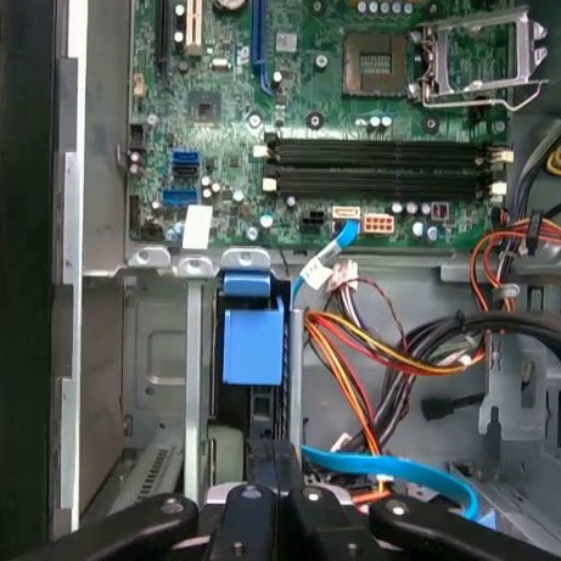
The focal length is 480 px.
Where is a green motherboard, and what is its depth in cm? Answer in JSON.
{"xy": [274, 105], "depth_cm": 31.1}
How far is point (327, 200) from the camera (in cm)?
31.0
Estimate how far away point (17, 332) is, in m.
0.156
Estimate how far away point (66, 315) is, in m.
0.164
